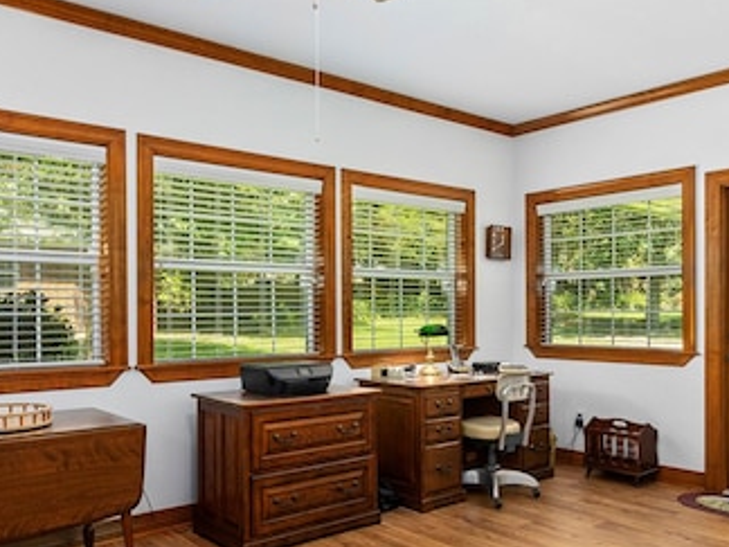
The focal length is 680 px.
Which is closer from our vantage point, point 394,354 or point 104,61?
point 104,61

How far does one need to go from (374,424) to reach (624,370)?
2156 mm

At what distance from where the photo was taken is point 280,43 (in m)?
3.98

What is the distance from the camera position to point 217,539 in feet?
11.0

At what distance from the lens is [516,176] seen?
5.74m

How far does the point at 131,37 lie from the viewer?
3.69 m

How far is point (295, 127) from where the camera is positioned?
14.2 feet

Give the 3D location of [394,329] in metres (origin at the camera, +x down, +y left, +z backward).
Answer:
(0.41, -0.21, -4.87)

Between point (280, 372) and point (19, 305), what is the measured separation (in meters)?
1.30

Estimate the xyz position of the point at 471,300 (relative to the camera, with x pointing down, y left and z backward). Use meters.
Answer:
(0.23, -0.82, -5.34)

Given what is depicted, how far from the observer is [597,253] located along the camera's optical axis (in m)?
5.20

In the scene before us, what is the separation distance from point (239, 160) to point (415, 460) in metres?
2.03

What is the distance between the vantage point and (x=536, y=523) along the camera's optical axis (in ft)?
12.1

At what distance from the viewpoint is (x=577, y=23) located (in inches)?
149

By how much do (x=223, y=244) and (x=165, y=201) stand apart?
0.41m

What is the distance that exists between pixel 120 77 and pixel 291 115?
1.06 meters

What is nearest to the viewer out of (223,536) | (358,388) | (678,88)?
(223,536)

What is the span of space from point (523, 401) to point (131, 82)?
3.02 meters

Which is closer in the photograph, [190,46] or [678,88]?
[190,46]

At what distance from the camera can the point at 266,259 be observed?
4173 millimetres

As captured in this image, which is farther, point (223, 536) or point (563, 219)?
point (563, 219)

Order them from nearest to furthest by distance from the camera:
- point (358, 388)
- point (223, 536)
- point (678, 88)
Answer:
point (223, 536) < point (358, 388) < point (678, 88)

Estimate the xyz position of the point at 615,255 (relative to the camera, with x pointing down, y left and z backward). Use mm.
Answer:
(-109, -1815, -5079)
